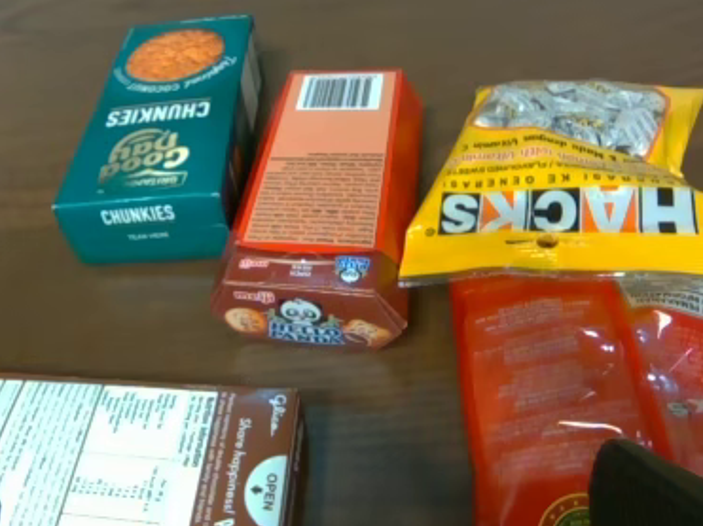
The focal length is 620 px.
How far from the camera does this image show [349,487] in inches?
8.72

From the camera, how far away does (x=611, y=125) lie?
0.290 m

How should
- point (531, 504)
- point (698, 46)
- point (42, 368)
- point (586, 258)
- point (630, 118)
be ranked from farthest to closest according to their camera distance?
point (698, 46), point (630, 118), point (42, 368), point (586, 258), point (531, 504)

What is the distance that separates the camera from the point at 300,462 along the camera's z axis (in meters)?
0.228

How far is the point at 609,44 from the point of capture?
38.5 cm

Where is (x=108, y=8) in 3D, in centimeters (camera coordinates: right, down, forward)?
(-19.2, -20.2, 46.8)

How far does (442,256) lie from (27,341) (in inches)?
7.45

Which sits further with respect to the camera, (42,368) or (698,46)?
(698,46)

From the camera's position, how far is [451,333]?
0.261 metres

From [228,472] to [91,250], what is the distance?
0.139 metres

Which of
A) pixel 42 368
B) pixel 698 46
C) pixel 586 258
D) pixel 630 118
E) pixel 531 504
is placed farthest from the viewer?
pixel 698 46

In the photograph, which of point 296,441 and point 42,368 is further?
point 42,368

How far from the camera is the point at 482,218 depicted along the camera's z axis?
249 millimetres

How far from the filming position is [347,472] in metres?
0.225

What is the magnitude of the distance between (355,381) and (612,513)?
0.526ft

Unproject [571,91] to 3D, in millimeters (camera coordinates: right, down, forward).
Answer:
(106, -83, 312)

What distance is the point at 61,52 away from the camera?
1.413 ft

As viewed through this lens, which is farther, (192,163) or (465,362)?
(192,163)

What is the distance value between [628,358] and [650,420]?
0.85 inches

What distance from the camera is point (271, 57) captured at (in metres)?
0.402

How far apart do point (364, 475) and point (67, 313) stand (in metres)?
0.158

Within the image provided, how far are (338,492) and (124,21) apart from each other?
0.392 metres

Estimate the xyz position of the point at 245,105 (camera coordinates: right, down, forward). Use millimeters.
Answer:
(-57, -84, 322)
